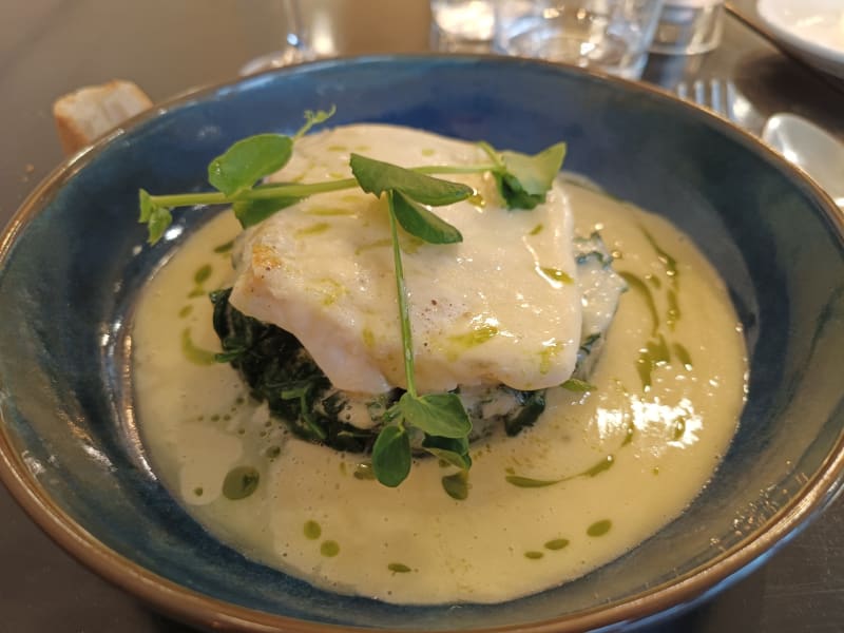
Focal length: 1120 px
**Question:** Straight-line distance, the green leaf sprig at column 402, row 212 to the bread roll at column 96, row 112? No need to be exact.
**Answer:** Roughly 6 inches.

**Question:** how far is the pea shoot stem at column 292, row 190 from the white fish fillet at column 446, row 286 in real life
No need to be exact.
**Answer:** Straight line: 2 inches.

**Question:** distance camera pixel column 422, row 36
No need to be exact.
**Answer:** Around 18 inches.

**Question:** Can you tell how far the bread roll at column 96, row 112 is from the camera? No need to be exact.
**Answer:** 14 inches or so.

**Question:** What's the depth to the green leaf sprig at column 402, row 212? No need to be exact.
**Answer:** About 10 inches.

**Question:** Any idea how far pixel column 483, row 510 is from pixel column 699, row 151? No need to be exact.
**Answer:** approx 5 inches

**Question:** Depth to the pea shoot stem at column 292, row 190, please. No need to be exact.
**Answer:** It's about 11 inches away.

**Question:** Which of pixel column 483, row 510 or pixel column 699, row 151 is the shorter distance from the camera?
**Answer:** That's pixel column 483, row 510.

